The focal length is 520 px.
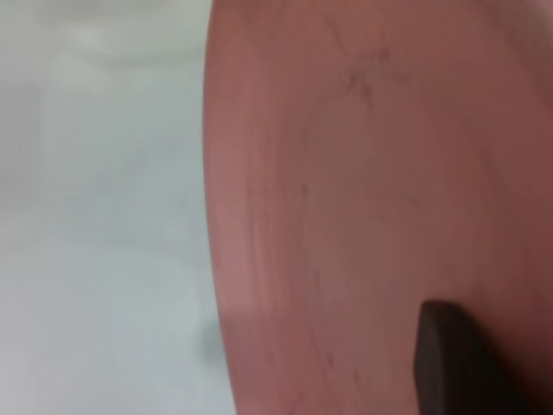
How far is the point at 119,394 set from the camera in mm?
284

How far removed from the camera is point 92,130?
0.316m

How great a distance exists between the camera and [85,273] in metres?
0.296

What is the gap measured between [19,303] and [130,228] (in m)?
0.071

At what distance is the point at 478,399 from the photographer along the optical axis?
8.6cm

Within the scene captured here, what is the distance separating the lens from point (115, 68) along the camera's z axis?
12.85 inches

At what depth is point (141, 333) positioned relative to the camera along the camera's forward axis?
29.2 cm

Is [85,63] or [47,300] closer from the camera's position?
[47,300]

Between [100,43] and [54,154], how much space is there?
0.077 m

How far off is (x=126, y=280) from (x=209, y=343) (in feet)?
0.193

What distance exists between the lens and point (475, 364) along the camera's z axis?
97mm

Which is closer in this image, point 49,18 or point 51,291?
point 51,291

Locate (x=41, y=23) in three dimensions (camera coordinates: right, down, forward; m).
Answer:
(-0.142, -0.116, 0.328)

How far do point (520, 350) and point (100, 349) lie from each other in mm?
234

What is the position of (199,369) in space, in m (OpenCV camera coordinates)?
(-0.040, 0.087, 0.292)

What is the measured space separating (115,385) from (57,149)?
0.139 meters

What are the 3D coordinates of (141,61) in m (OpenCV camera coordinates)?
(-0.081, -0.094, 0.329)

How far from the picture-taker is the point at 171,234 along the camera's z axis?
307 mm

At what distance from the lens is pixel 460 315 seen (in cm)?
11.8

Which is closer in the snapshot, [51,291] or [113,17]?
[51,291]

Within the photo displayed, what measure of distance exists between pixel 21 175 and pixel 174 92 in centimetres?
10.1
